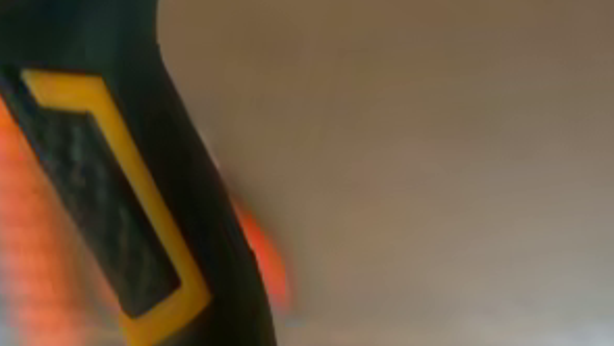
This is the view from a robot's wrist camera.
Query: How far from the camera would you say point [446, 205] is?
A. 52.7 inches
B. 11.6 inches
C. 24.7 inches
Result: B.
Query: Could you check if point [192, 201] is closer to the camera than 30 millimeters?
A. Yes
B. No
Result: B.
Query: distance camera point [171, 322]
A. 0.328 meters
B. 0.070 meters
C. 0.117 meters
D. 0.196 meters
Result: B.
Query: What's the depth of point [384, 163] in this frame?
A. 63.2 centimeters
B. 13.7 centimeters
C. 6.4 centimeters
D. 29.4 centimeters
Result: D.
